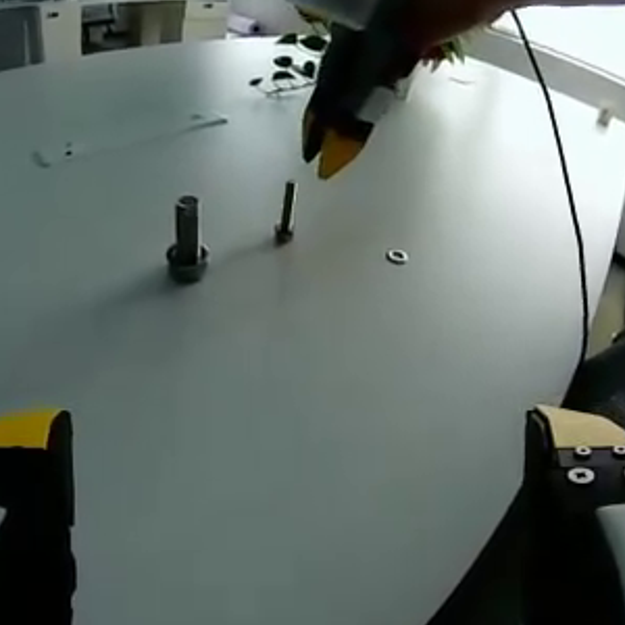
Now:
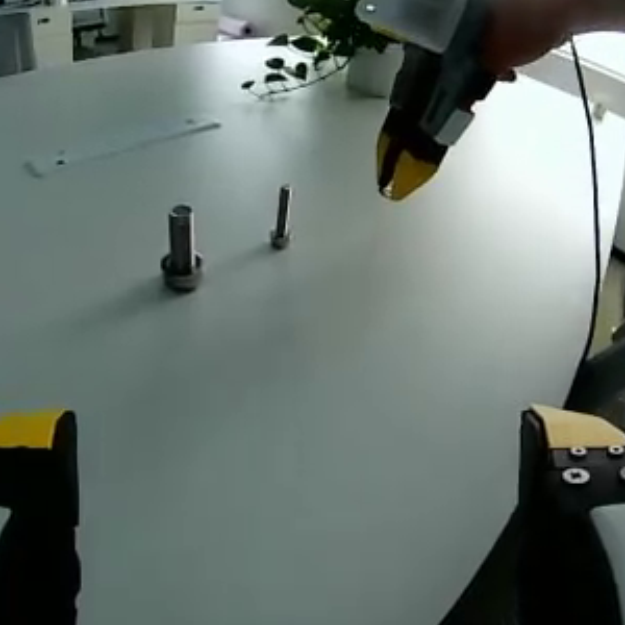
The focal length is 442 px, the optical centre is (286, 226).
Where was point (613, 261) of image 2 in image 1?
[615, 266]
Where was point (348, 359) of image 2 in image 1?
[349, 352]
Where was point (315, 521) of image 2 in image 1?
[312, 510]
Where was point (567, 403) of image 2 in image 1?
[566, 401]
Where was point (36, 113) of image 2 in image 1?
[45, 105]
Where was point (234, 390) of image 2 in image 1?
[235, 379]
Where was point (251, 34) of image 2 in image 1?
[259, 32]
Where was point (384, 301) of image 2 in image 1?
[386, 296]
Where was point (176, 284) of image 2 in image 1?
[180, 274]
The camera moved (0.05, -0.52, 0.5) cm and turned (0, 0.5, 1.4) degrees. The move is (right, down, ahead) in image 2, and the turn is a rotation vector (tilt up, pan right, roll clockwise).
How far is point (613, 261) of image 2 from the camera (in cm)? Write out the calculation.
In image 1: (615, 266)
Lens distortion: too large to triangulate
Depth by eye ~ 181.8 cm
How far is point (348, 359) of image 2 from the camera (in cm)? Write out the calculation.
In image 1: (349, 352)
Lens distortion: small
Corrected for the turn = (349, 352) rotated by (0, -0.5, -1.4) degrees = (348, 350)
Disparity in y = 350 - 359 = -9 px, too small to triangulate
Depth by eye ~ 31.0 cm
